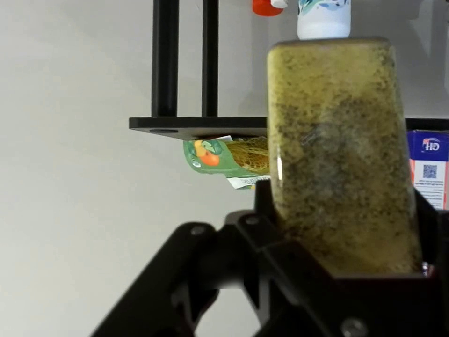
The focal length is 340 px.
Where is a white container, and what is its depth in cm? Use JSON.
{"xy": [324, 14], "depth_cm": 46.7}
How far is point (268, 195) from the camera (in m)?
0.144
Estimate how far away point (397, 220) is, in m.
0.133
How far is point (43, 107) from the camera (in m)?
0.791
